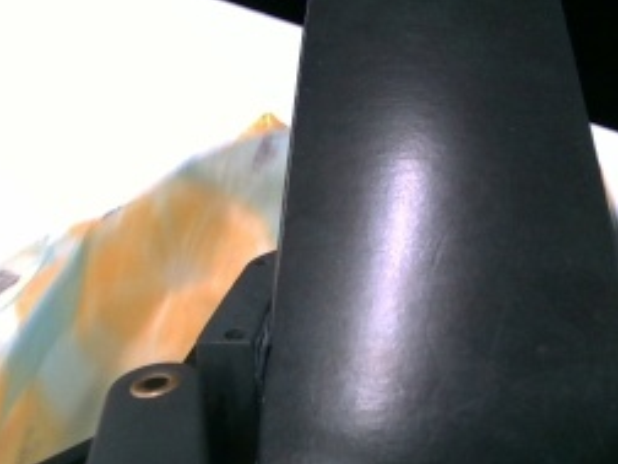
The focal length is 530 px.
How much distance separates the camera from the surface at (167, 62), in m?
That's 0.367 m.
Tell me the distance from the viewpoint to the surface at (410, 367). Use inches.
It's about 2.8 in away.
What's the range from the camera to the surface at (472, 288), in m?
0.076 m, roughly.
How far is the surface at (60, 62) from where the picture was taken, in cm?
About 36.1 cm.
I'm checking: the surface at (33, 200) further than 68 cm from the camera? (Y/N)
N
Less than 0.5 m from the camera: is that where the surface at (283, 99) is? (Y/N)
Y
